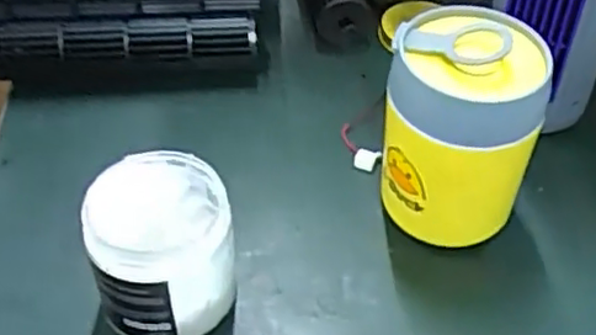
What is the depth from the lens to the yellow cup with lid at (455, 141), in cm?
46.5
